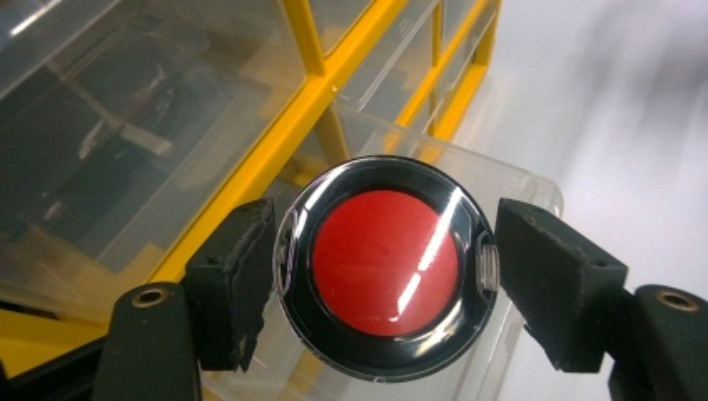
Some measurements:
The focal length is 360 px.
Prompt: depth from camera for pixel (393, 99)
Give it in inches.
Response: 9.4 in.

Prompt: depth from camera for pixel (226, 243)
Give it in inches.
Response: 3.0 in.

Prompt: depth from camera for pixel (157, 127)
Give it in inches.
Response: 4.2 in.

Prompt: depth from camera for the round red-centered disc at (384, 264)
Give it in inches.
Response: 3.2 in.

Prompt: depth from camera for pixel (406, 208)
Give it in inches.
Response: 3.4 in.

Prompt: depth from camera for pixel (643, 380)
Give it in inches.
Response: 2.4 in.

